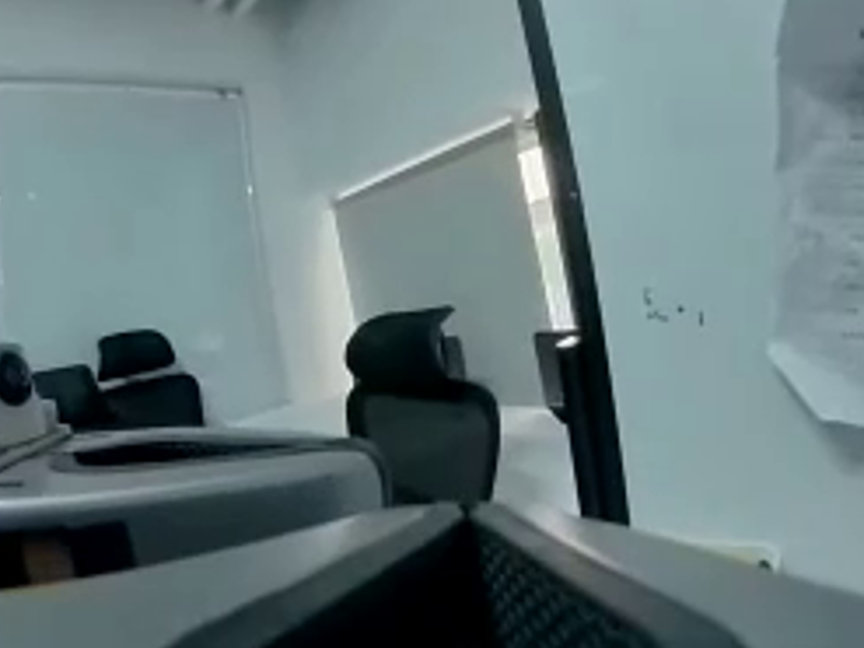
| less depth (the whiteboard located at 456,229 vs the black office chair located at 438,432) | The black office chair |
